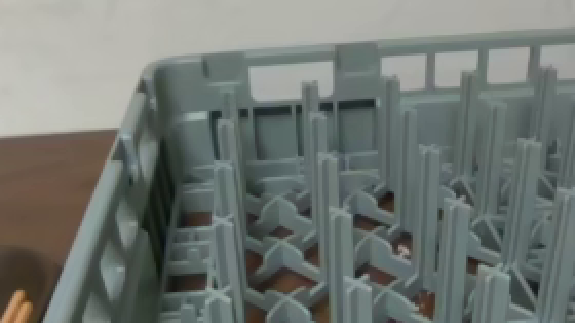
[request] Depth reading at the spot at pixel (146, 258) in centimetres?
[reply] From the lens, the spot at pixel (146, 258) is about 35cm away.
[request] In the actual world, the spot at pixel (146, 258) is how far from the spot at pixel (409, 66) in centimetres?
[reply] In the real scene, the spot at pixel (146, 258) and the spot at pixel (409, 66) are separated by 24cm, point to point.
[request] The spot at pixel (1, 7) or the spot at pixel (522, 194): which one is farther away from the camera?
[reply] Of the two, the spot at pixel (1, 7) and the spot at pixel (522, 194), the farther is the spot at pixel (1, 7).
